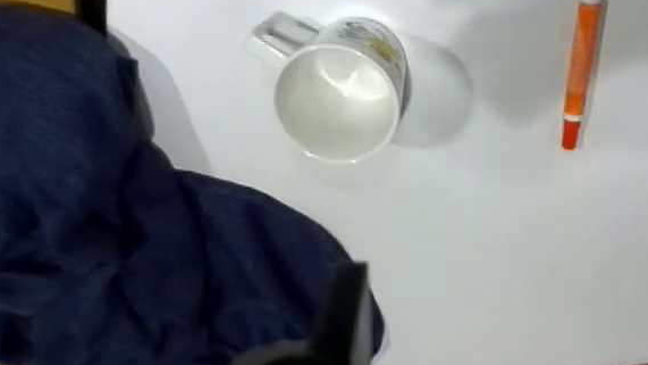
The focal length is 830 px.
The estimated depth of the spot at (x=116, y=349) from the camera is 775 millimeters.
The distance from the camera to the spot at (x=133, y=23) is 712 millimeters.
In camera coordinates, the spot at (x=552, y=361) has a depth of 782 millimeters.
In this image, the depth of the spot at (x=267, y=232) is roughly 768 millimeters.
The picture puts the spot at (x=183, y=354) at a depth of 809 millimeters.
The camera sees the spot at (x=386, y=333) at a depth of 812 millimeters.
